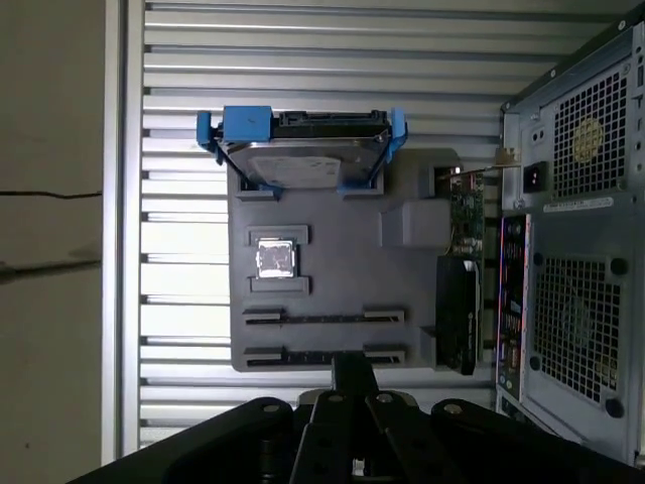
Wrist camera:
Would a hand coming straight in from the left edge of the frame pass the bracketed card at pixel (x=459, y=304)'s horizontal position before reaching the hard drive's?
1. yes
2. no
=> 2.
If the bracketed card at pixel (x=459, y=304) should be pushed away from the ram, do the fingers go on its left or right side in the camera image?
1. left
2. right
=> 1.
